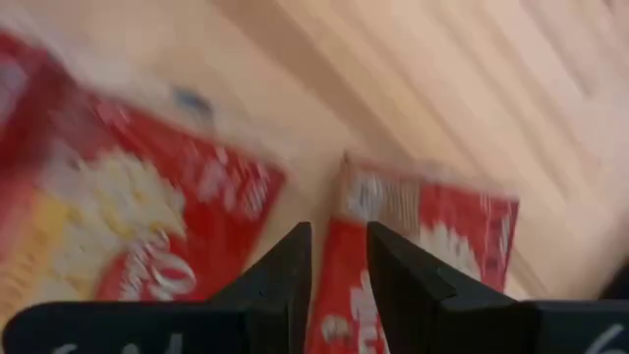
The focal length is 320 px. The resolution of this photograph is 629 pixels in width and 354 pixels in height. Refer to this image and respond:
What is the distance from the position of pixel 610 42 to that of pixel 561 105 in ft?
0.18

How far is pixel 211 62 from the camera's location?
5.87 inches

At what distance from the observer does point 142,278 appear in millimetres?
133

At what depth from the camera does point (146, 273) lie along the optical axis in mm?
134

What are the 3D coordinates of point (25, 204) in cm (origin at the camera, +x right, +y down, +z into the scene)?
(-11.6, 1.0, 12.7)

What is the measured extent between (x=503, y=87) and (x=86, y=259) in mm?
222

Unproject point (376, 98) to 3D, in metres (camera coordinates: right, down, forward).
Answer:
(0.033, -0.041, 0.163)

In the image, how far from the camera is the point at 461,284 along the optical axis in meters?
0.06

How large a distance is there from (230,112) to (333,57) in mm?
58

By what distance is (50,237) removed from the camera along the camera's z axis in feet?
0.42

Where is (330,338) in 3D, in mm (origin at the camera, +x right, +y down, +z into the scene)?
(8, 73, 144)

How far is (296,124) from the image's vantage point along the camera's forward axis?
0.506ft

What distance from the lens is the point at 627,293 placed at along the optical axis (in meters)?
0.18

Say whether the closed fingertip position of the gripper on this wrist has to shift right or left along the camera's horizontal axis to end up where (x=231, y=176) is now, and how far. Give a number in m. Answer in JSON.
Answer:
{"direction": "left", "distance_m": 0.047}

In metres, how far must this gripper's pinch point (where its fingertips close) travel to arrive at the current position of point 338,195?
0.05

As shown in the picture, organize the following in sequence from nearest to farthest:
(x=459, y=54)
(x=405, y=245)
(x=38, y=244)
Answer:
(x=405, y=245) < (x=38, y=244) < (x=459, y=54)

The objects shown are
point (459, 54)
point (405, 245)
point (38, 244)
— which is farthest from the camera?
point (459, 54)

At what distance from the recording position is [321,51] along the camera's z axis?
0.16 m

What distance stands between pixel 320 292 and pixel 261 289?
90 mm

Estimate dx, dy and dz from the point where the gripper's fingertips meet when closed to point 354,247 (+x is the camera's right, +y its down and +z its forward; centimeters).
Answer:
(0.9, 1.3, 3.8)

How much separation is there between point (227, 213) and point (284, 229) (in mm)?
27

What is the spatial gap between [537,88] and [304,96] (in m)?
0.14

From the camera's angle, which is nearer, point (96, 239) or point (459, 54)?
point (96, 239)

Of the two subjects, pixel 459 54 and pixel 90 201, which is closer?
pixel 90 201

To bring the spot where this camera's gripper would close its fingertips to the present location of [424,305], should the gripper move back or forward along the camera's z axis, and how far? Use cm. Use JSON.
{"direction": "back", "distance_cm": 4.6}

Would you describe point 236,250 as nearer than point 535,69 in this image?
Yes

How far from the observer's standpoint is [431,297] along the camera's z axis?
0.06 metres
